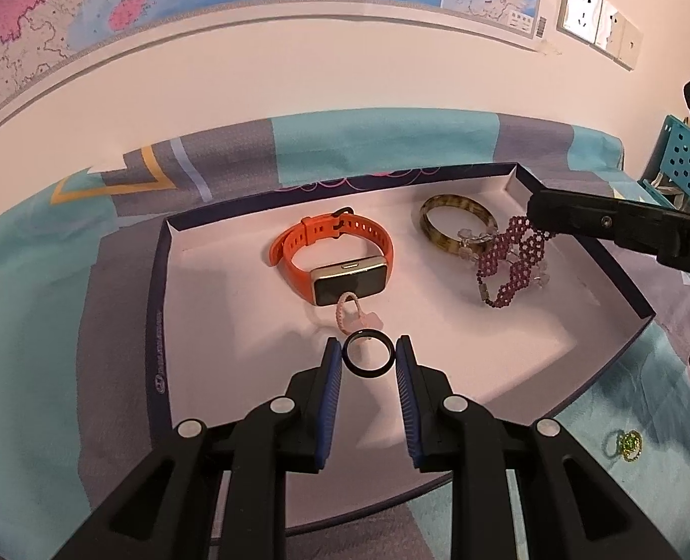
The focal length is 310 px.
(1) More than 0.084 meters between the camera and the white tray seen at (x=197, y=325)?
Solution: Yes
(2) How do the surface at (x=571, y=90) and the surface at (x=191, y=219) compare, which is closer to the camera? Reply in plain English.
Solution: The nearer to the camera, of the surface at (x=571, y=90) and the surface at (x=191, y=219), is the surface at (x=191, y=219).
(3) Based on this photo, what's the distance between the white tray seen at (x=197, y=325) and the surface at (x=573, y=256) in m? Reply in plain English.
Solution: As the crow flies, the white tray seen at (x=197, y=325) to the surface at (x=573, y=256) is 0.278 meters.
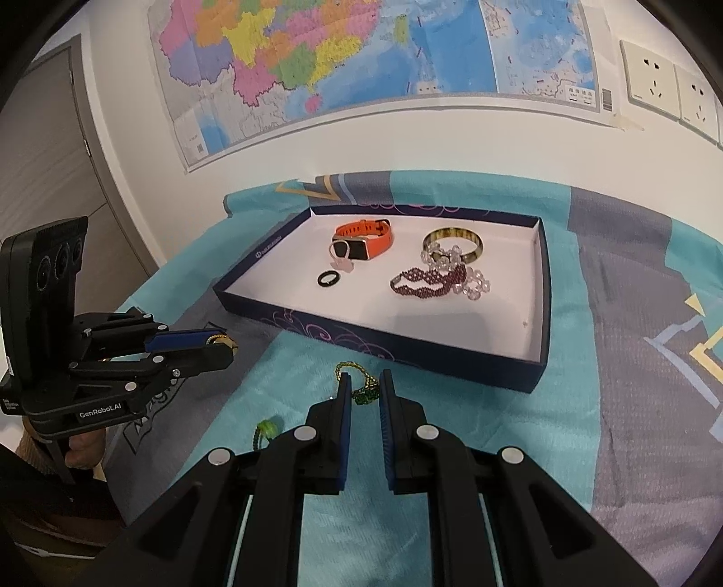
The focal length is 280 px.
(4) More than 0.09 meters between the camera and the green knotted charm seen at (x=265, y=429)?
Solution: Yes
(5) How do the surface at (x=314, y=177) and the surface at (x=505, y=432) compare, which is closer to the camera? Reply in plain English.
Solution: The nearer to the camera, of the surface at (x=314, y=177) and the surface at (x=505, y=432), is the surface at (x=505, y=432).
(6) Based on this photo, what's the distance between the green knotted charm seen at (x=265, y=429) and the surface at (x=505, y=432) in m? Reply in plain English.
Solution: As the crow flies, the green knotted charm seen at (x=265, y=429) to the surface at (x=505, y=432) is 0.144 meters.
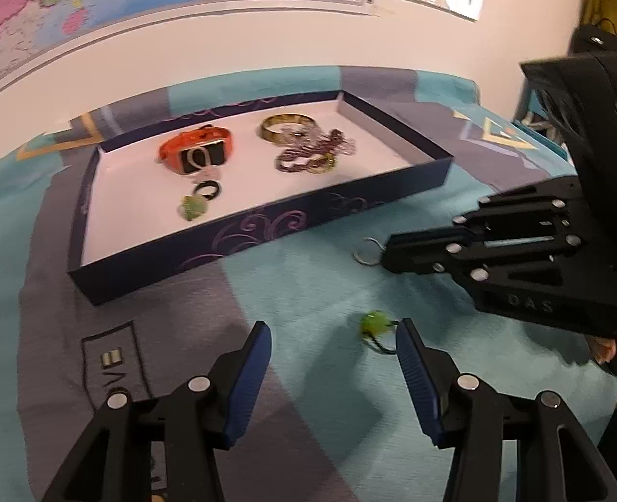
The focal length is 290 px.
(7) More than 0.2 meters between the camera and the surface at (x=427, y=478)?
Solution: No
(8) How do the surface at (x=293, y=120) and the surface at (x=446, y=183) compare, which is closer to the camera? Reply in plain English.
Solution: The nearer to the camera, of the surface at (x=293, y=120) and the surface at (x=446, y=183), is the surface at (x=446, y=183).
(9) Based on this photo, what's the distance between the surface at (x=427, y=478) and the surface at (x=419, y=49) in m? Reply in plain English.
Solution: As the crow flies, the surface at (x=427, y=478) to the surface at (x=419, y=49) is 0.602 meters.
